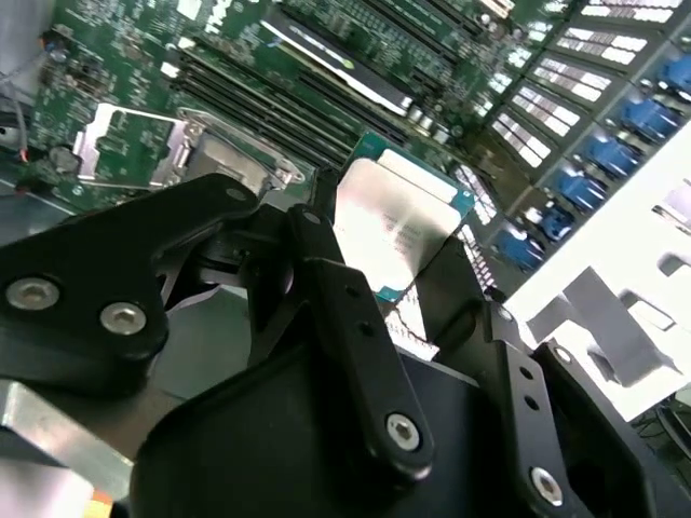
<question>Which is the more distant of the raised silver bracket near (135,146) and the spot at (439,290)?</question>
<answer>The raised silver bracket near (135,146).</answer>
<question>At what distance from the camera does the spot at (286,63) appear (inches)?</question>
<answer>~11.2 in.</answer>
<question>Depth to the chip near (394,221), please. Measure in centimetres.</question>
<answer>~14.6 cm.</answer>
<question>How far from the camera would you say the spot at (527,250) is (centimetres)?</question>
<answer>~21.6 cm.</answer>
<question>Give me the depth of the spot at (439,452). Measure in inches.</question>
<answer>~2.8 in.</answer>
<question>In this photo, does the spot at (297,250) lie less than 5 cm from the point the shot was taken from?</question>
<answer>No.</answer>
